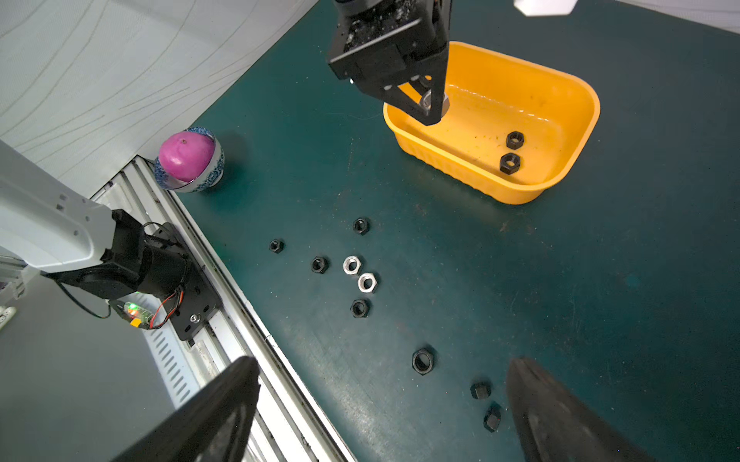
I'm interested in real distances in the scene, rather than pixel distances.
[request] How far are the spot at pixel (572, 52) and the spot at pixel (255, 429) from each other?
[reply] about 68.2 centimeters
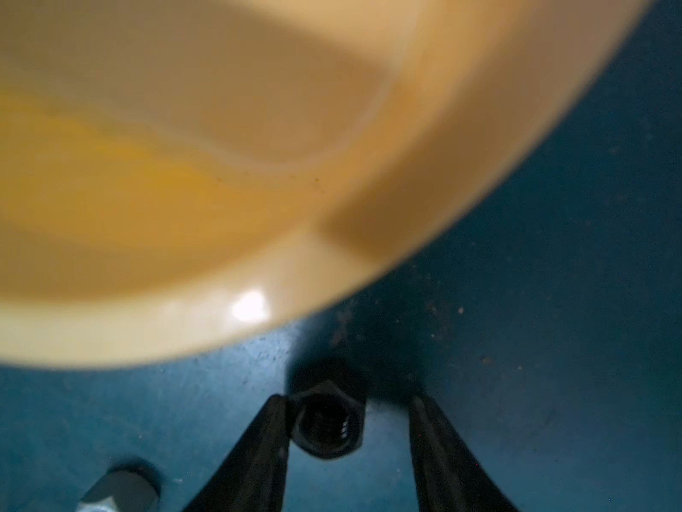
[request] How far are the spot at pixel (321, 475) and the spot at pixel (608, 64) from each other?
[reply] about 14.8 centimeters
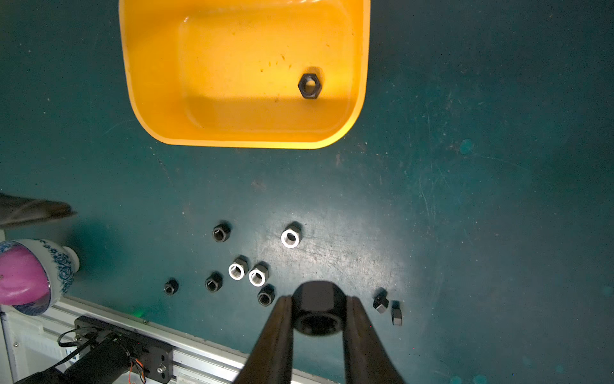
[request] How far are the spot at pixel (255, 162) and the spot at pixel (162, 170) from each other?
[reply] about 14.9 centimeters
